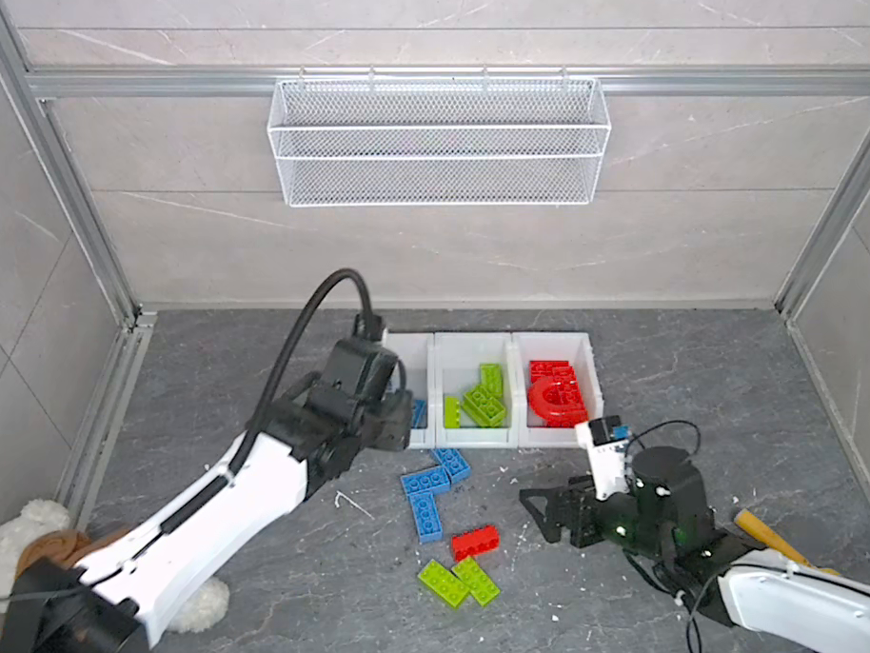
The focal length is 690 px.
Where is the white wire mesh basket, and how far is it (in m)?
(546, 150), 0.899 m
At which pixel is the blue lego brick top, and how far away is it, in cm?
(457, 465), 100.6 cm
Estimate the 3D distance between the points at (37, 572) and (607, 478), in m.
0.575
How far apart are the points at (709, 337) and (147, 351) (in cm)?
96.4
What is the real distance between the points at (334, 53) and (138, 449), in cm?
64.0
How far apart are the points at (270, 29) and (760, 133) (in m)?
0.705
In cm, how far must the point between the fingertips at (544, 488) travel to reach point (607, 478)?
10.9
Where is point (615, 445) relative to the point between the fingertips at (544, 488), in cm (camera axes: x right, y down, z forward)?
6.4, -6.7, -9.7
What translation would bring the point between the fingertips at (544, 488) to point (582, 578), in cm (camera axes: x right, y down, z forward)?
5.4, 12.3, 3.1
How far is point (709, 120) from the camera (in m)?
0.999
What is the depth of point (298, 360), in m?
1.159
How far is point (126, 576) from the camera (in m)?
0.454
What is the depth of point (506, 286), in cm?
122.7
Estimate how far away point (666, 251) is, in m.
1.181
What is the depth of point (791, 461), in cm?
103.9
